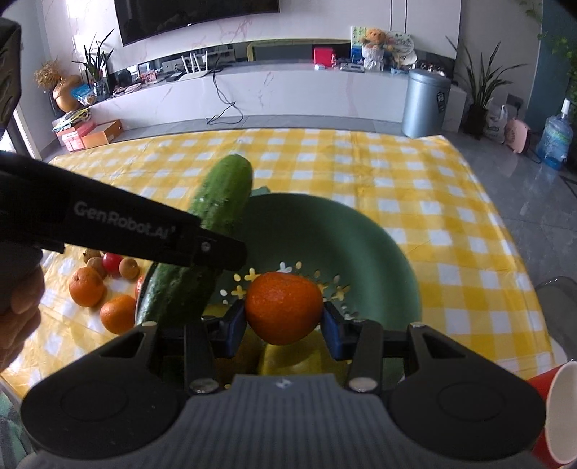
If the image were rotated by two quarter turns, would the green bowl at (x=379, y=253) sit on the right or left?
left
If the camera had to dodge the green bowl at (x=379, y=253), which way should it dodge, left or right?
left
